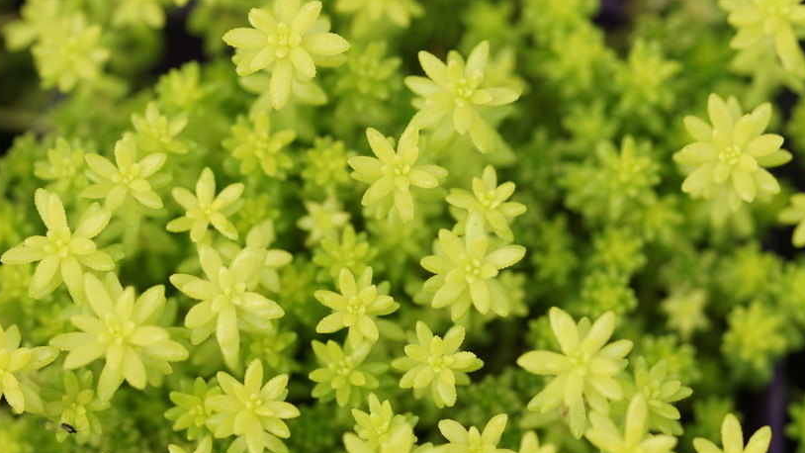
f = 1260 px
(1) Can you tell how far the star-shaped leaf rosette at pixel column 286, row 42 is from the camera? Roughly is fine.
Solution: 146 millimeters
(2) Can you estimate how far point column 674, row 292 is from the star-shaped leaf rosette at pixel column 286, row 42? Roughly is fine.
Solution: 62 millimeters
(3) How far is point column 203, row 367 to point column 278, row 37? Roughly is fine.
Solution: 41 millimeters
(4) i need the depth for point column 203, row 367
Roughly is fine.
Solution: 154 millimeters
